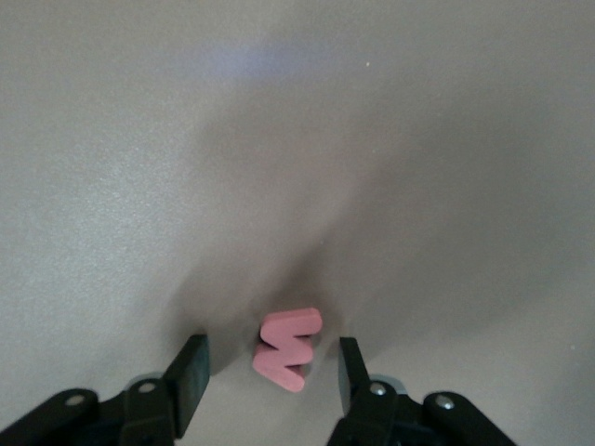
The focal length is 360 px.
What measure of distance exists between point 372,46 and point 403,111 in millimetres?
27

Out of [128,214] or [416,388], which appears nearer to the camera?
[128,214]

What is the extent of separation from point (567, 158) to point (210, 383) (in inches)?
7.12

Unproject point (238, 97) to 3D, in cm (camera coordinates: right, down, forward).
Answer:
(-2.3, -4.8, 13.6)

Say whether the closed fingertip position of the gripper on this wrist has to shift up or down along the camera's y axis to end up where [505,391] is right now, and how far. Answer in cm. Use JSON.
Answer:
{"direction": "down", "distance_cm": 2.0}

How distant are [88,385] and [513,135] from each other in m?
0.208

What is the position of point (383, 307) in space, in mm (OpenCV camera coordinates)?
(36, 36, 157)

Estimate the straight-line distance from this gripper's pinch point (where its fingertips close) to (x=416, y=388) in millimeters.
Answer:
67

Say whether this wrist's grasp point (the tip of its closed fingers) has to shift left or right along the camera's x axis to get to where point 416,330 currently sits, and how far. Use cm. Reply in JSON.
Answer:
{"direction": "right", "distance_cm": 6.3}

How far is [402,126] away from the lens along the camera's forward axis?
0.142 m

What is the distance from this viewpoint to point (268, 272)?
0.150 meters

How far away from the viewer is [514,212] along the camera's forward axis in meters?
0.153

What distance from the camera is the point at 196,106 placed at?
136 millimetres

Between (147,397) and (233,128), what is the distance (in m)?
0.097

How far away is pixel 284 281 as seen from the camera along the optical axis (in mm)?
151

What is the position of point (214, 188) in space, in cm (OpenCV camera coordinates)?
(-3.4, -1.4, 14.2)

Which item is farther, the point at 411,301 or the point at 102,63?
the point at 411,301

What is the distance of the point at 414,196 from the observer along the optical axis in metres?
0.148

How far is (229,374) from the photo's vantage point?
157 millimetres

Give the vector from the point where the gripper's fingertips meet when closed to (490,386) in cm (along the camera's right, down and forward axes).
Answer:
(10.1, 1.7, 0.4)

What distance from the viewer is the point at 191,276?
0.148 m

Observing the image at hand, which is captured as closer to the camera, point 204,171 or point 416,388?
point 204,171

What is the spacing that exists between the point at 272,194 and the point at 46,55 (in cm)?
9.6

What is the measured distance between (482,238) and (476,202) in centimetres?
1.6

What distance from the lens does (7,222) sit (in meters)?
0.139
